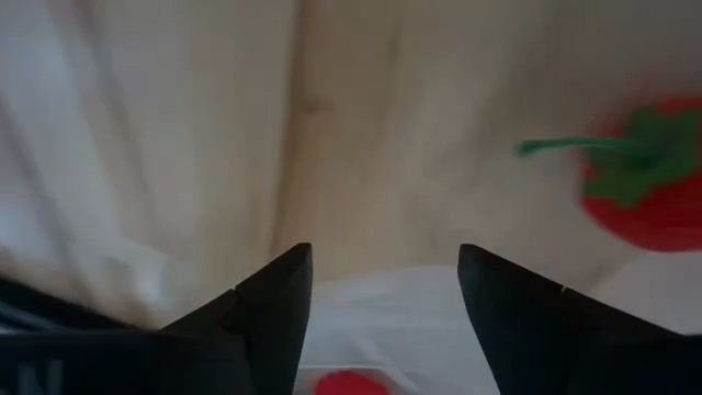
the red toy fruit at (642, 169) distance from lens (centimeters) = 9.2
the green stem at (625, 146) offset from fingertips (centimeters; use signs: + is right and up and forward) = (6.5, 3.6, 0.0)
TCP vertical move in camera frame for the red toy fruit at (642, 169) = up
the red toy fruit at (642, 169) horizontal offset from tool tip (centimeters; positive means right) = 6.6
